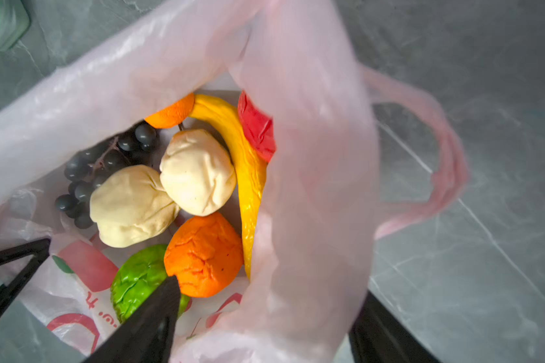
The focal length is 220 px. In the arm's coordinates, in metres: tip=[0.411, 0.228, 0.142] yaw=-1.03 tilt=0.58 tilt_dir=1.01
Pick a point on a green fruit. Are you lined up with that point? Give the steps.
Green fruit: at (141, 275)
Where the gripper would land: (292, 222)
Offset right in the picture ≈ -0.129 m
Offset up in the picture ≈ -0.039 m
Picture right, in the arm's axes = (cos(yaw), sin(yaw)) = (cos(-1.03), sin(-1.03)) = (0.515, -0.857)
Picture up, in the arm's axes = (-sin(yaw), cos(yaw)) = (0.857, 0.515)
Move = offset right × picture right + offset up × picture up = -0.129 × (0.515, -0.857) + (-0.039) × (0.857, 0.515) = (-0.100, 0.090) m
New position = tip + move = (0.411, 0.228) + (-0.100, 0.090) = (0.311, 0.318) m
Distance to move = √((-0.100)² + 0.090²) = 0.135 m
Lined up (within 0.02 m)? 0.135 ≥ 0.02, so no
